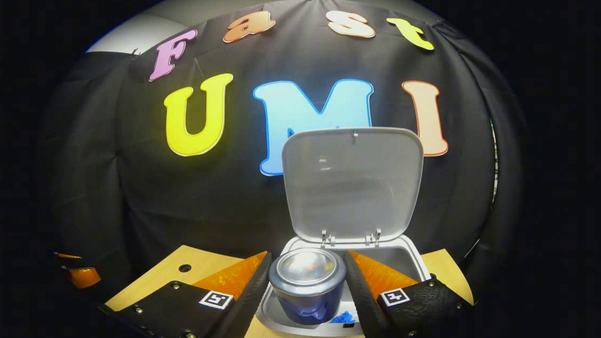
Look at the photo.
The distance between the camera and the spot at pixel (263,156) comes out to seventeen inches.
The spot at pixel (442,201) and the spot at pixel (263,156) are twenty-three inches apart.
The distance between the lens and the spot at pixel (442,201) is seventeen inches.
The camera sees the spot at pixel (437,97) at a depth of fourteen inches.
